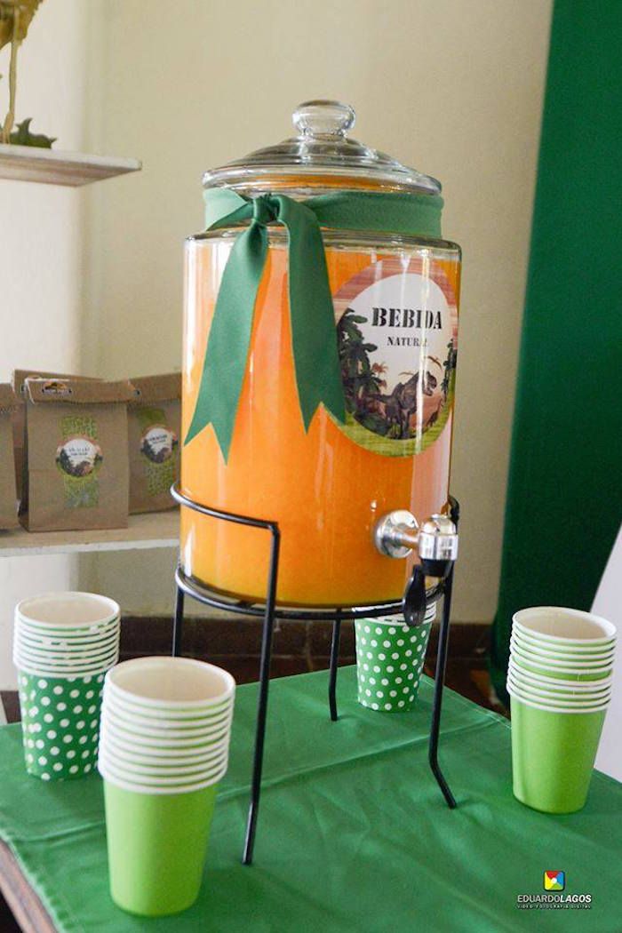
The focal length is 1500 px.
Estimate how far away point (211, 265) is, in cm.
113.6
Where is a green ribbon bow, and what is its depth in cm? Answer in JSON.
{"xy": [300, 291], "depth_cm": 107.2}
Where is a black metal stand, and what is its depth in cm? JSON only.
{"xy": [308, 616], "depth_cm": 112.8}
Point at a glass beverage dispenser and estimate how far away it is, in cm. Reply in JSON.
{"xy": [314, 366], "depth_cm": 108.5}
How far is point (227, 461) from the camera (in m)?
1.129
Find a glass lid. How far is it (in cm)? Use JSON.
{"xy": [321, 156], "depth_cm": 114.0}
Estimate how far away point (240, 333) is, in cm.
110.0
